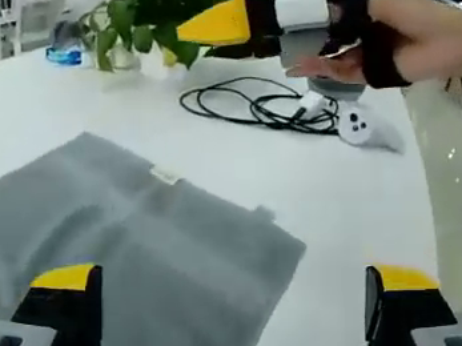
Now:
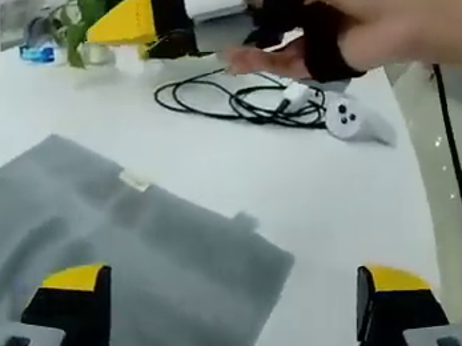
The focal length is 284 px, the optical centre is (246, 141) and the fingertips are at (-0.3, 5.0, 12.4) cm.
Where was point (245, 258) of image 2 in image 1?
[262, 245]
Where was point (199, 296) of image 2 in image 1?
[220, 275]
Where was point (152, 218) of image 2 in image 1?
[180, 209]
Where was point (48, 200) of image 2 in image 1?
[83, 189]
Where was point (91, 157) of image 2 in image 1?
[123, 153]
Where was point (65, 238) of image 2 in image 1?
[100, 223]
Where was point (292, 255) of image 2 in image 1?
[304, 243]
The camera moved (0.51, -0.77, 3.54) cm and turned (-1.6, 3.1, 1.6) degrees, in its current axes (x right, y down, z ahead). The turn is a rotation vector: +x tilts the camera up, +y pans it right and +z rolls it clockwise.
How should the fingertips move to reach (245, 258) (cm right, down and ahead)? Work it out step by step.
Same point in image 1: (262, 245)
Lens distortion: too large to triangulate
Depth by eye ~ 22.6 cm
Right of the camera ~ -0.1 cm
Down from the camera ~ 9.9 cm
Offset = (right, down, depth) - fingertips = (-0.1, 9.9, 22.6) - (-0.3, 5.0, 12.4) = (0.2, 4.9, 10.2) cm
Between the fingers? no
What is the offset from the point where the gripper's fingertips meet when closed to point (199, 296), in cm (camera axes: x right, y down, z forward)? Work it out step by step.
Same point in image 1: (220, 275)
Lens distortion: too large to triangulate
Depth by eye ~ 18.9 cm
Right of the camera ~ -3.6 cm
Down from the camera ~ 11.6 cm
Offset = (right, down, depth) - fingertips = (-3.6, 11.6, 18.9) - (-0.3, 5.0, 12.4) = (-3.3, 6.6, 6.5) cm
Between the fingers? no
